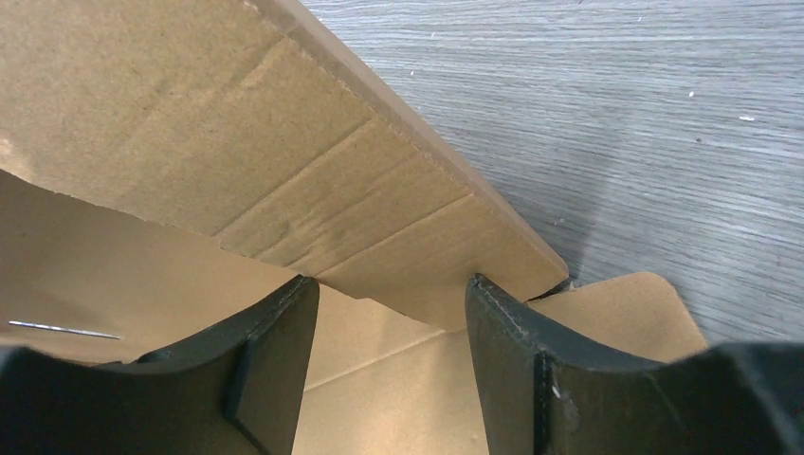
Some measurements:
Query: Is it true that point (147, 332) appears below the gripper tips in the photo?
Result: Yes
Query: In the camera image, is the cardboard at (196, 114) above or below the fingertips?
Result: Above
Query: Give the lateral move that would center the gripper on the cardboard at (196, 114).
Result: Left by 35 mm
